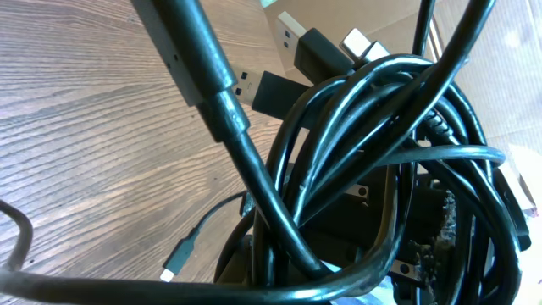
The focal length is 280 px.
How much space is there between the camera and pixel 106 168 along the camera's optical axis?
322 millimetres

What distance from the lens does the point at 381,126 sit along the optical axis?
0.09 m

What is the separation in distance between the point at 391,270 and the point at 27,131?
0.34 meters

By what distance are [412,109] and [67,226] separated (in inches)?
12.76

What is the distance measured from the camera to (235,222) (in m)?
0.50

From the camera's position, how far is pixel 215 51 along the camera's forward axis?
0.05 m

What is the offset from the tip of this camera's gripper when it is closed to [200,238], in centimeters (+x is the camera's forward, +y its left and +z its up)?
(32.3, 10.8, -9.6)

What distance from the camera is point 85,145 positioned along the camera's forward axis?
30.8cm

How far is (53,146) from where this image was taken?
0.28 metres

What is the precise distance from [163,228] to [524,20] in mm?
873

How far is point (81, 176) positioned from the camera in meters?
0.30

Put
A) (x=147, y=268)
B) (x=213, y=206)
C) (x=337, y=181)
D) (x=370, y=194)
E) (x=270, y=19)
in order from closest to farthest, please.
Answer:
1. (x=337, y=181)
2. (x=370, y=194)
3. (x=147, y=268)
4. (x=213, y=206)
5. (x=270, y=19)

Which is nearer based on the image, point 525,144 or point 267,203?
point 267,203

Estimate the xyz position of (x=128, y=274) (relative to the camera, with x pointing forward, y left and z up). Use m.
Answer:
(0.314, 0.165, -0.140)

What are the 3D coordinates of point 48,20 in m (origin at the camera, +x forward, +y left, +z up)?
(0.306, 0.251, 0.148)

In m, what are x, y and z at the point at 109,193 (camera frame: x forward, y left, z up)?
(0.318, 0.189, -0.047)

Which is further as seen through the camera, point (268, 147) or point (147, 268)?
point (268, 147)

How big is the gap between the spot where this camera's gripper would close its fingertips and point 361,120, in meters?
0.05

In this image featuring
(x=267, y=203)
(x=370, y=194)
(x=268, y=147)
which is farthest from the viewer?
(x=268, y=147)

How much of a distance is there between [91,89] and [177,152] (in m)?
0.14

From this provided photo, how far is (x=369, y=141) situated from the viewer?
0.288ft

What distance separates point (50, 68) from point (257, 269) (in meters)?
0.35

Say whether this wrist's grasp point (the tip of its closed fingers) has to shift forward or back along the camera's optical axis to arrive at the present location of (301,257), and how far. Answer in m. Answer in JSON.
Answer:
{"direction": "back", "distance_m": 0.026}

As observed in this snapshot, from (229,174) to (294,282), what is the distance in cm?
46.0

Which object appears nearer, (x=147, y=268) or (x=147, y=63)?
(x=147, y=268)

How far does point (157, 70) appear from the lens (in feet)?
1.40

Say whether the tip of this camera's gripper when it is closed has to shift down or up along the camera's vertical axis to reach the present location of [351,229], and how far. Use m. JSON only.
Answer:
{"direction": "down", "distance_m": 0.021}
